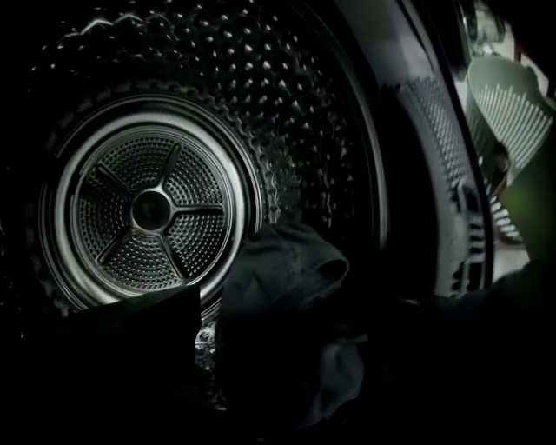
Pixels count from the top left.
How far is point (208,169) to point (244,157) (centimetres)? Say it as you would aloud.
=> Eleven centimetres.
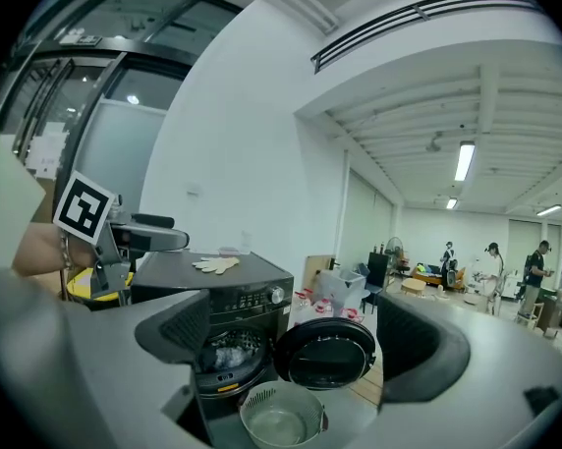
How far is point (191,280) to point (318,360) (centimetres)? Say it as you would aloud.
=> Sixty-one centimetres.
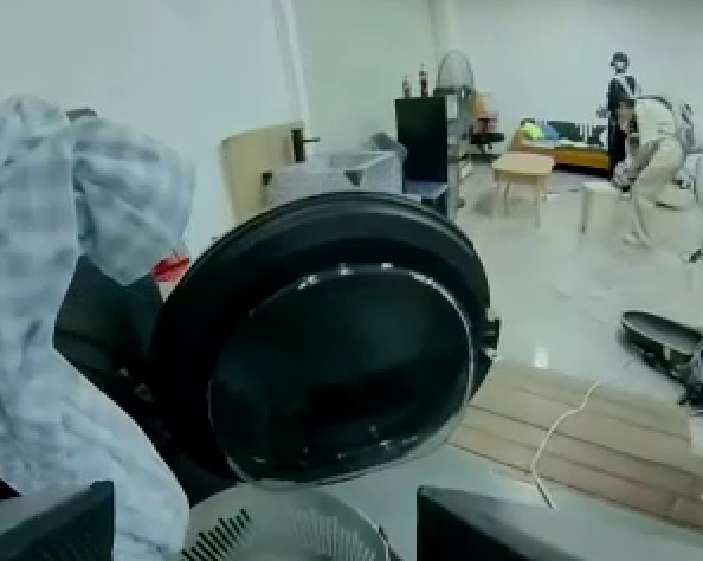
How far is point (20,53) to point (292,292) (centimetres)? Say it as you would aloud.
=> One hundred fifteen centimetres.
